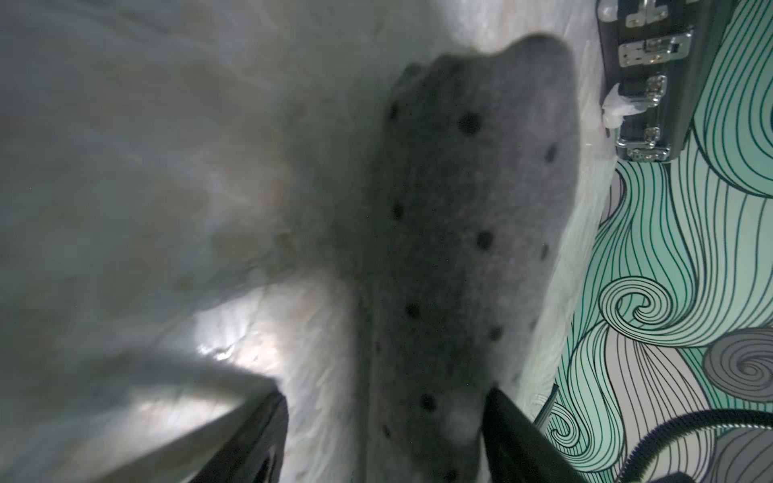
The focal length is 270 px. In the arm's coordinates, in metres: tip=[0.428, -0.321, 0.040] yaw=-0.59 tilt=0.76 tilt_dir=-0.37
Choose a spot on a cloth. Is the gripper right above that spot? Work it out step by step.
Cloth: at (459, 250)
Spot straight below the gripper: (382, 396)
Gap right in the picture ≈ 0.011 m
Gap up in the picture ≈ 0.054 m
Picture right, in the arm's axes = (cos(yaw), sin(yaw)) = (cos(-0.59), sin(-0.59)) = (0.831, -0.556)
Picture up, in the arm's axes = (-sin(yaw), cos(yaw)) = (0.556, 0.831)
Move = gap right · picture right + gap up · picture up = 0.011 · (0.831, -0.556) + 0.054 · (0.556, 0.831) = (0.039, 0.039) m
Target = tip + move = (0.428, -0.321) + (0.039, 0.039) = (0.467, -0.282) m
Distance to move = √(0.039² + 0.039²) = 0.055 m
Lined up (within 0.02 m)? 0.055 ≥ 0.02, so no
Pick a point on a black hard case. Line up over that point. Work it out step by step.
Black hard case: at (651, 70)
Spot straight below the gripper: (382, 396)
Gap right in the picture ≈ 0.298 m
Gap up in the picture ≈ 0.138 m
Picture right, in the arm's axes = (cos(yaw), sin(yaw)) = (cos(-0.59), sin(-0.59)) = (0.831, -0.556)
Picture up, in the arm's axes = (-sin(yaw), cos(yaw)) = (0.556, 0.831)
Move = gap right · picture right + gap up · picture up = 0.298 · (0.831, -0.556) + 0.138 · (0.556, 0.831) = (0.324, -0.051) m
Target = tip + move = (0.428, -0.321) + (0.324, -0.051) = (0.752, -0.372) m
Distance to move = √(0.324² + (-0.051)²) = 0.328 m
Lined up to begin with (within 0.02 m)? 0.328 ≥ 0.02, so no
